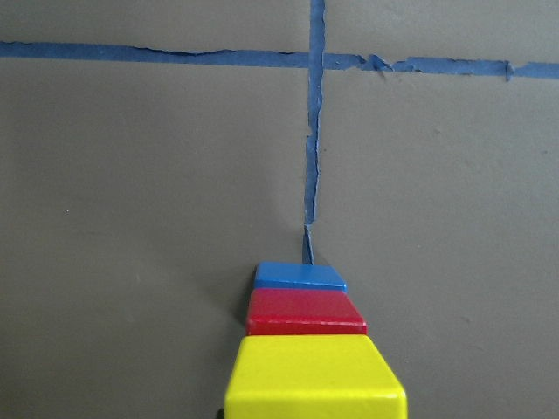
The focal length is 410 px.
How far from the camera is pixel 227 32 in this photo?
25.7cm

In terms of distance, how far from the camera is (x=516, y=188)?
0.270 metres

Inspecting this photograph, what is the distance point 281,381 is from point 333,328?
0.167 feet

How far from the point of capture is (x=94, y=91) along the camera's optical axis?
0.843 ft

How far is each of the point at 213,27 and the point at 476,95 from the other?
0.575 ft

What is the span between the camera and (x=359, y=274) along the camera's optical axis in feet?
0.886

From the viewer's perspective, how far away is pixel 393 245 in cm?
27.0

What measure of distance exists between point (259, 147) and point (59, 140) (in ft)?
0.417

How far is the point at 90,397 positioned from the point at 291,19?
0.917 ft

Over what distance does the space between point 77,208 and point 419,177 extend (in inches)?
8.78

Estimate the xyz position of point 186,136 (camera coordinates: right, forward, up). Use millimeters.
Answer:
(-60, 261, 48)

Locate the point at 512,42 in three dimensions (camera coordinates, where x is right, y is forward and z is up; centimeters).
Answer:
(15.2, 26.4, 11.1)

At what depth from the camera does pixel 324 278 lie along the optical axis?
231mm

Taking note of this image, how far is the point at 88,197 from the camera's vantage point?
26.1cm

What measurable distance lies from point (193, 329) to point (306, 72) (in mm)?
183

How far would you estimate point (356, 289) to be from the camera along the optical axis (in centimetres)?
27.0

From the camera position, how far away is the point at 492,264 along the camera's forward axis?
10.74 inches

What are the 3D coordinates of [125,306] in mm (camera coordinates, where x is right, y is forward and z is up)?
(-101, 266, -62)
